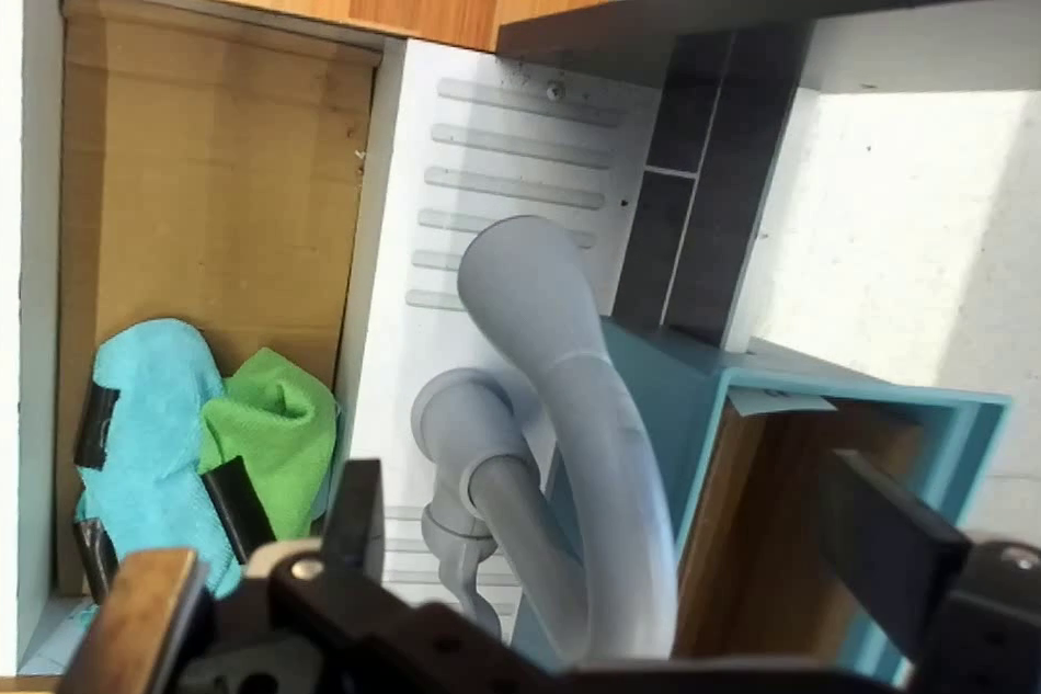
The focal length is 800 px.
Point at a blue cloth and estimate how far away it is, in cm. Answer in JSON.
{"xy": [161, 439], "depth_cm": 41.9}
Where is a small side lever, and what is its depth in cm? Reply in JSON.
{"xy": [457, 543], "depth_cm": 35.1}
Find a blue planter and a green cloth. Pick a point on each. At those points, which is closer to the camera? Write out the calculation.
Blue planter: pixel (665, 379), depth ≈ 25.9 cm
Green cloth: pixel (272, 428), depth ≈ 37.5 cm
Depths: 25.9 < 37.5
Closer to the camera: blue planter
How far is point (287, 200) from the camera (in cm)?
44.4
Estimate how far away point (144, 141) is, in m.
0.413
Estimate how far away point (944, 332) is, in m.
1.213
